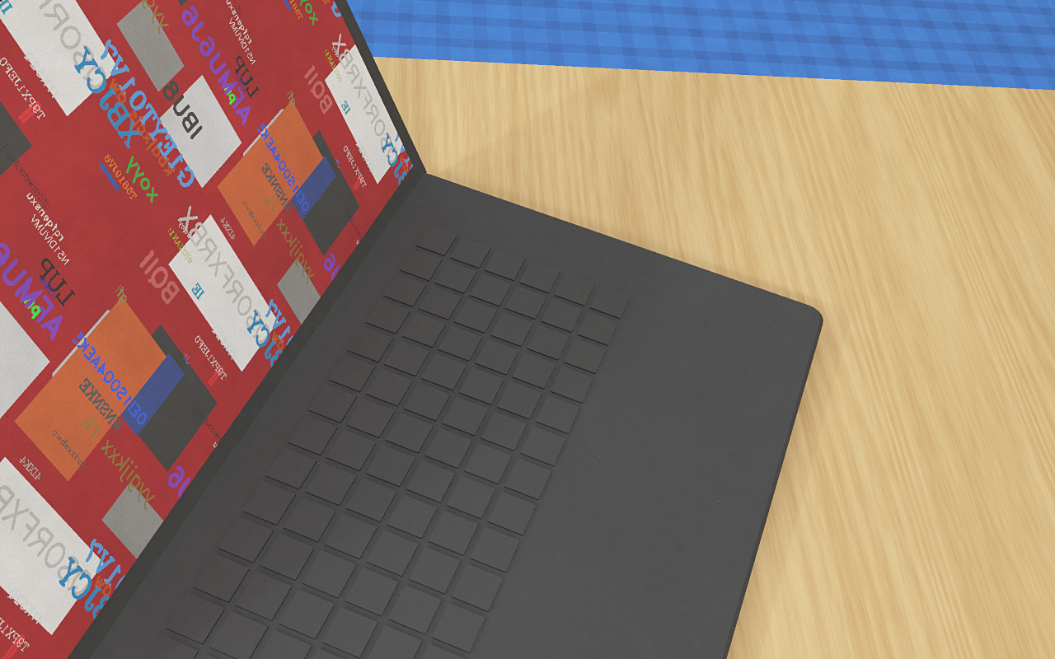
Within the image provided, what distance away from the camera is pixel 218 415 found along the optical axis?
0.48m

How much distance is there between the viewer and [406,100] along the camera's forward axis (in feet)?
2.20

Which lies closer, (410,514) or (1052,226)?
(410,514)

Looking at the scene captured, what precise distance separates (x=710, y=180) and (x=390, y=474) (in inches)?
10.79

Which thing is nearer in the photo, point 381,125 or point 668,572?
point 668,572

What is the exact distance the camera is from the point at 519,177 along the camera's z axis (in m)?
0.64

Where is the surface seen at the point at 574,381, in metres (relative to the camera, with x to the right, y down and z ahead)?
(0.022, 0.025, 0.534)

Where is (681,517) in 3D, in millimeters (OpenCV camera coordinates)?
(67, 82, 493)

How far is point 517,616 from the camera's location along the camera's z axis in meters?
0.46

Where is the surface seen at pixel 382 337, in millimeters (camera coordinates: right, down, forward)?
(-69, 4, 539)

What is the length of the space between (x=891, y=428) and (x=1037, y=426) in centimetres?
7.6

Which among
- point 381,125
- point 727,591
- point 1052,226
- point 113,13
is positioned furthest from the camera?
point 1052,226

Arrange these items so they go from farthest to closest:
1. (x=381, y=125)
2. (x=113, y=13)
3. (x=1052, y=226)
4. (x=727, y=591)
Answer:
1. (x=1052, y=226)
2. (x=381, y=125)
3. (x=727, y=591)
4. (x=113, y=13)

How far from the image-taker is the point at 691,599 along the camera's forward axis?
469mm

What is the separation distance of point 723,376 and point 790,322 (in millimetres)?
54

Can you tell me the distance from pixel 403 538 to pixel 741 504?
0.488ft

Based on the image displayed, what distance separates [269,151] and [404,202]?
10.5 centimetres

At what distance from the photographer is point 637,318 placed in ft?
1.85

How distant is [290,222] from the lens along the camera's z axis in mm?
521

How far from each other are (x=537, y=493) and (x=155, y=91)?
0.23m

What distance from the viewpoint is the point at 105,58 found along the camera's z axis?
1.404 feet

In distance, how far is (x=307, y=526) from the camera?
0.47 metres
